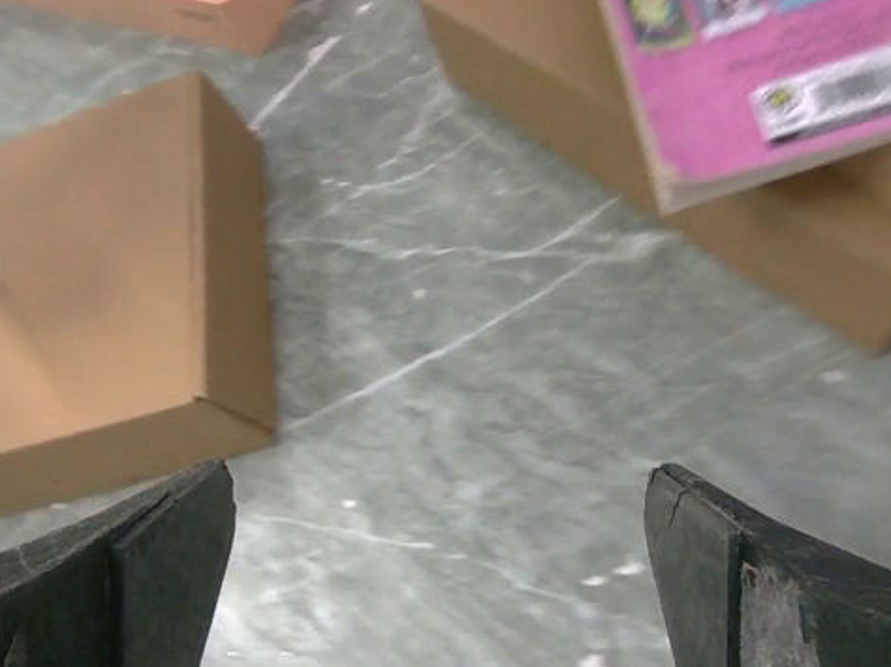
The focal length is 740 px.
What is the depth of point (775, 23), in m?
0.245
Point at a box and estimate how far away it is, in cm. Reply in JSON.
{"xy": [62, 335], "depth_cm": 34.2}
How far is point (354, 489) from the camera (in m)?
0.348
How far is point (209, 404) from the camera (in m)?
0.316
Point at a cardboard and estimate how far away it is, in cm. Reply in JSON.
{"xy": [514, 17], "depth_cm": 32.5}
